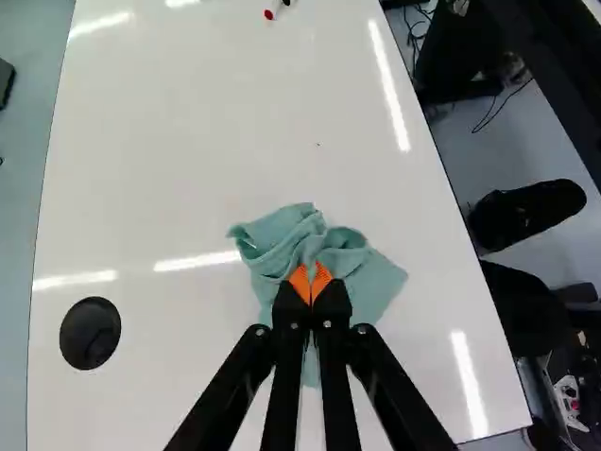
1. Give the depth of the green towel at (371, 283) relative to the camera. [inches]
10.3 in
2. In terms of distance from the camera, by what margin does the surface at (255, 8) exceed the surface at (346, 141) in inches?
3.4 in
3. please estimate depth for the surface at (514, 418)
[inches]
8.7 in
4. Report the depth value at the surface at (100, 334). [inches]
10.7 in
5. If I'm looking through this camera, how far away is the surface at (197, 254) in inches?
11.7 in
